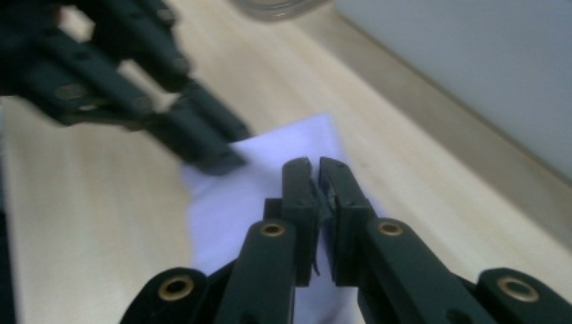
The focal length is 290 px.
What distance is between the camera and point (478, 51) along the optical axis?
144 mm

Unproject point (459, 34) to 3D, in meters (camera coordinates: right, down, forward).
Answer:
(0.088, -0.065, 0.147)

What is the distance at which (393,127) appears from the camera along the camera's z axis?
17.5 cm

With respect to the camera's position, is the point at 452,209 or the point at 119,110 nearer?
the point at 119,110

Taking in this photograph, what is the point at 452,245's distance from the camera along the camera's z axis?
0.139m

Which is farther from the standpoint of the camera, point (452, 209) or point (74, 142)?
point (74, 142)

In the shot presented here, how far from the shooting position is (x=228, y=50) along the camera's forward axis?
0.228 meters

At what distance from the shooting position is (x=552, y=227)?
0.451 ft

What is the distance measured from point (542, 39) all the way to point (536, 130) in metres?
0.047

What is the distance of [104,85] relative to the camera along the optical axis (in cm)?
9.7

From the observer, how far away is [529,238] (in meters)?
0.136

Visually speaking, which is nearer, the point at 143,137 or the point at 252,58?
the point at 143,137

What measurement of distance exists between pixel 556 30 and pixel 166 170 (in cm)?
19.6

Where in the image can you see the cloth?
(230, 203)

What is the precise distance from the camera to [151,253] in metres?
0.154

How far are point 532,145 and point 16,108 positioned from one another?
1.119 feet

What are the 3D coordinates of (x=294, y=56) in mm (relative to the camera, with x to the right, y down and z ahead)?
(7, -79, 216)

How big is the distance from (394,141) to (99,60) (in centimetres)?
14.7
